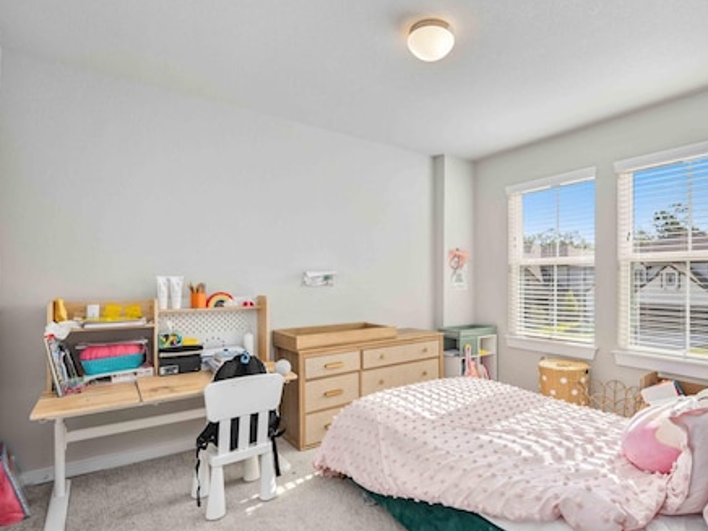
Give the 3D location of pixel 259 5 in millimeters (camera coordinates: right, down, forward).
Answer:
(-440, -1280, 2314)

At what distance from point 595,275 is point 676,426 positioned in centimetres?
239

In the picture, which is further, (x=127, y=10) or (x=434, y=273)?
(x=434, y=273)

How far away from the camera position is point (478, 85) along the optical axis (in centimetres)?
296

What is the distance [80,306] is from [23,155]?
959 millimetres

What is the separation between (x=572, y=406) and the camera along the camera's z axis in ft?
7.71

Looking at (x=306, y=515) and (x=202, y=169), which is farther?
(x=202, y=169)

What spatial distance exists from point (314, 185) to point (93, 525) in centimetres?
276

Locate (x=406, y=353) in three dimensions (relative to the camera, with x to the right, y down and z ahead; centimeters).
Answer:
(50, 79, 376)

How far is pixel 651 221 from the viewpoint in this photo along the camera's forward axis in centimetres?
318

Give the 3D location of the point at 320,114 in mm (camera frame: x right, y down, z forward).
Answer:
(-228, -1212, 3647)

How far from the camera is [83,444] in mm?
3009

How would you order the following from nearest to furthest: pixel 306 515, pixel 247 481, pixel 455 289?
pixel 306 515 < pixel 247 481 < pixel 455 289

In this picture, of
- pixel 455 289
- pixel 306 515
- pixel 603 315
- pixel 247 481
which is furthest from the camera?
pixel 455 289

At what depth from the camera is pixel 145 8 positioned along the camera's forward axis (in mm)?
2440

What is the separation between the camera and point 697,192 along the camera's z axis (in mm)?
2907

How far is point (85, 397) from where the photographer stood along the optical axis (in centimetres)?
255

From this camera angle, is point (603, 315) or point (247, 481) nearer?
point (247, 481)

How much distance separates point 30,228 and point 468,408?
2.86 metres

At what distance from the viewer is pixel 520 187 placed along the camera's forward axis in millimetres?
4221

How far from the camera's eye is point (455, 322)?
15.1ft

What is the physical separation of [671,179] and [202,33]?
3.38m

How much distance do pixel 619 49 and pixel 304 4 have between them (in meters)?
1.80
